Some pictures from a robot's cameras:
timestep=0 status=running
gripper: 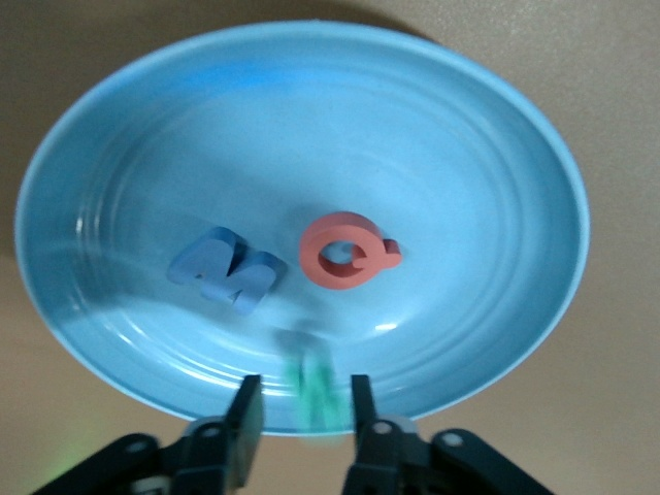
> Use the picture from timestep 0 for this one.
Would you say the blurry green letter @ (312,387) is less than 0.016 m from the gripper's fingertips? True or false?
false
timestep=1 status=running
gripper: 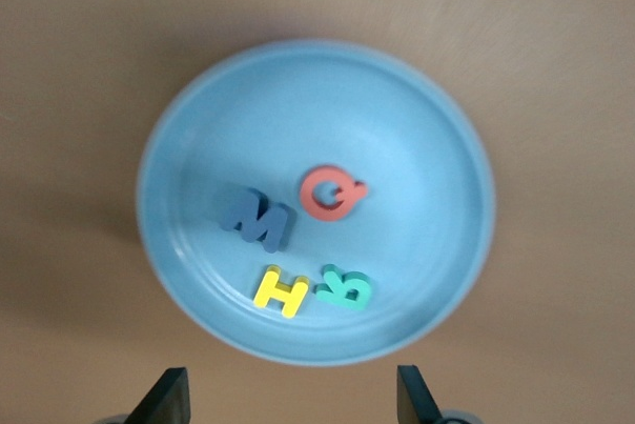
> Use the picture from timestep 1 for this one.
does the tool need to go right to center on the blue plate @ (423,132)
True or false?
true
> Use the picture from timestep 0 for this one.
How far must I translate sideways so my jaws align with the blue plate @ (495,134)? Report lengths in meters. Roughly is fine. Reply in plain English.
Relative to the jaws, the side-to-side position of the blue plate @ (495,134) is 0.06 m to the right.
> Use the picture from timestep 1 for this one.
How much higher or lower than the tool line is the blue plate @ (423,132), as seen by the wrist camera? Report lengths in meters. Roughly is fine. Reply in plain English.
The TCP, moving up or down in the tool frame to center on the blue plate @ (423,132), needs to go 0.10 m up.
